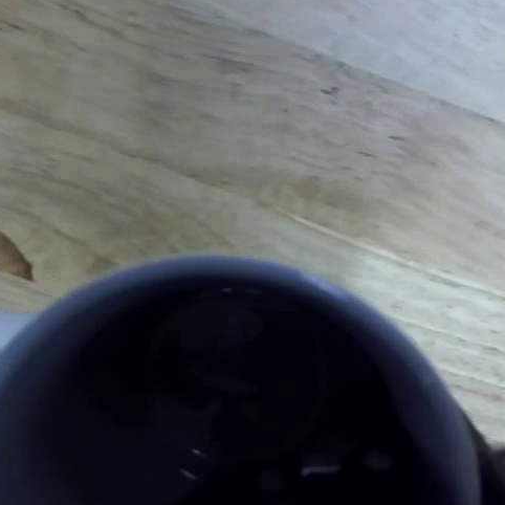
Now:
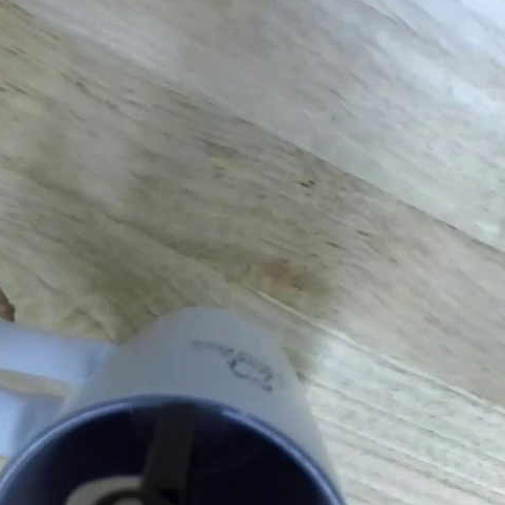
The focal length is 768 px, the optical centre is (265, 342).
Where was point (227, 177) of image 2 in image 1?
[244, 94]
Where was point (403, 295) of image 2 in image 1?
[447, 201]
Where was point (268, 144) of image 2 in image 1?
[284, 52]
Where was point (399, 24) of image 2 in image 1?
out of view
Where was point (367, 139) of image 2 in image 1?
[388, 35]
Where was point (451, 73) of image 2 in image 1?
out of view
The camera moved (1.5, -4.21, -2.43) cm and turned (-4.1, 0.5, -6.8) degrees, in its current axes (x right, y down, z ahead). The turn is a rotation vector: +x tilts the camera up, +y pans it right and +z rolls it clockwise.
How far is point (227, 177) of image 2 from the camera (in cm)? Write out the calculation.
Same point in image 1: (244, 94)
Lens distortion: small
Without the rotation = (244, 94) rotated by (4.1, -0.5, 6.8) degrees = (270, 31)
Parallax in y = 31 - 177 = -146 px
Pixels from centre = 31 - 342 = -311 px
Depth = (focal length * move down - pixels from centre * move ahead) / parallax = (768 * (-4.21) - (-311) * (-2.43)) / (-146) = (-3233.28 - 755.73) / (-146) = -3989.01 / (-146) = 27.3 cm
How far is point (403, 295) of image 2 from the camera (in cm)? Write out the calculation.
Same point in image 1: (447, 201)
Lens distortion: small
Without the rotation = (447, 201) rotated by (4.1, -0.5, 6.8) degrees = (461, 166)
Parallax in y = 166 - 295 = -129 px
Pixels from centre = 166 - 342 = -176 px
Depth = (focal length * move down - pixels from centre * move ahead) / parallax = (768 * (-4.21) - (-176) * (-2.43)) / (-129) = (-3233.28 - 427.68) / (-129) = -3660.96 / (-129) = 28.4 cm
